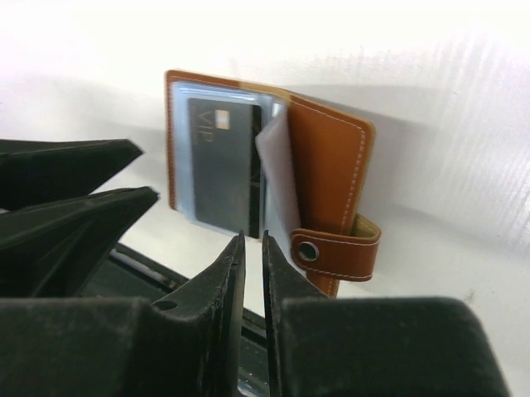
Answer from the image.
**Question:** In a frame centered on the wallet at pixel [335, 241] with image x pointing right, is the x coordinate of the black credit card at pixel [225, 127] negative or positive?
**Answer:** Negative.

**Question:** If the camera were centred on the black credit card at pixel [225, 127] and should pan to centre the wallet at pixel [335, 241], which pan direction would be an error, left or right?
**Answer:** Left.

